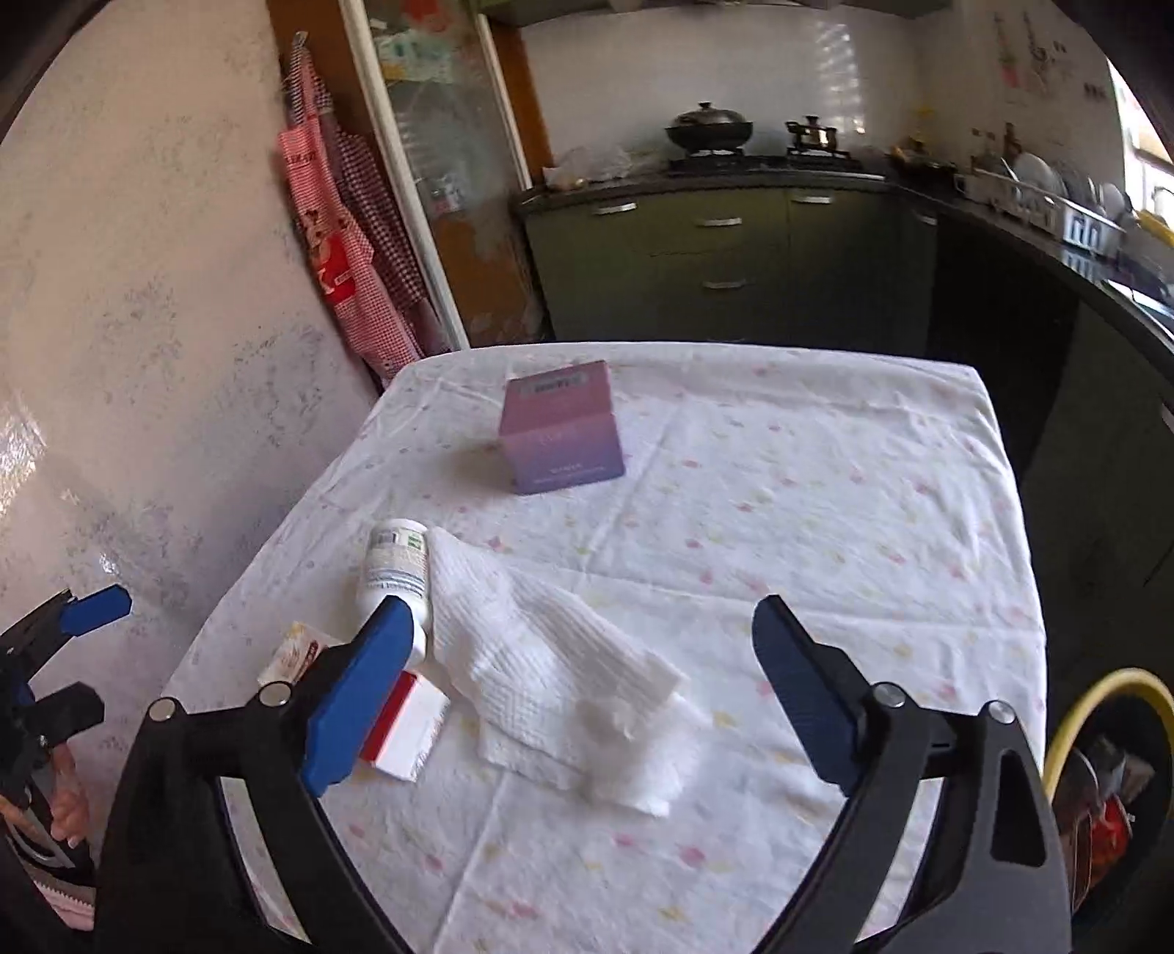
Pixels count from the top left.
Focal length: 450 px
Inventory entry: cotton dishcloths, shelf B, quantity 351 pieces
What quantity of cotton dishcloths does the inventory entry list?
The entry lists 351 pieces.
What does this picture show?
A gripper with blue-padded jaws is held over a kitchen table with a floral tablecloth, on which lie a white cloth, a white bottle and some small boxes.
Is the purple box at pixel (562, 434) or is the bottle at pixel (397, 558) the farther one from the camera? Use a full sentence.
In terms of distance to the camera, between the purple box at pixel (562, 434) and the bottle at pixel (397, 558) the larger belongs to the purple box.
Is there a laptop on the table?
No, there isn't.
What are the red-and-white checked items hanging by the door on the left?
They look like kitchen aprons.
Test: the purple box at pixel (562, 434) width greater than 20 cm? Answer yes or no.
no
